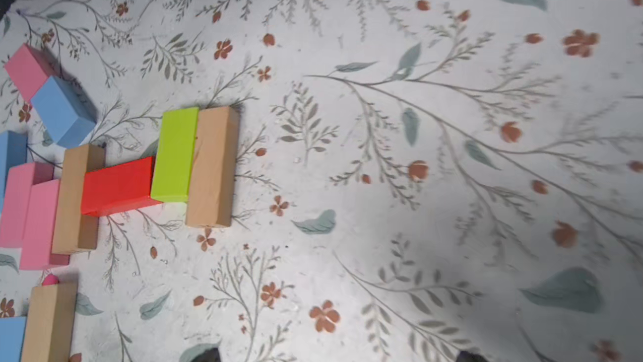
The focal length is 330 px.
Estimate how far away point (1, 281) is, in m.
0.260
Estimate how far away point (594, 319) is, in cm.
15.3
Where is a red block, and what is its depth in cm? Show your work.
Pixel: (116, 190)
Edge pixels: (113, 166), (123, 211)
Span in pixels = sqrt((123 - 113)^2 + (211 - 166)^2) = 46 px
Actual span: about 3.1 cm
Depth = focal length * actual span / span in pixels = 330 * 3.1 / 46 = 22.2 cm
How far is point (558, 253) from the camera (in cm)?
16.3
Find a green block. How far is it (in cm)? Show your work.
Pixel: (179, 122)
Edge pixels: (167, 202), (182, 109)
Span in pixels = sqrt((182 - 167)^2 + (202 - 109)^2) = 94 px
Actual span: about 6.1 cm
Depth = focal length * actual span / span in pixels = 330 * 6.1 / 94 = 21.4 cm
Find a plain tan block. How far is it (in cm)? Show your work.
Pixel: (215, 143)
Edge pixels: (207, 227), (218, 108)
Span in pixels = sqrt((218 - 207)^2 + (227 - 108)^2) = 120 px
Actual span: about 7.4 cm
Depth = focal length * actual span / span in pixels = 330 * 7.4 / 120 = 20.4 cm
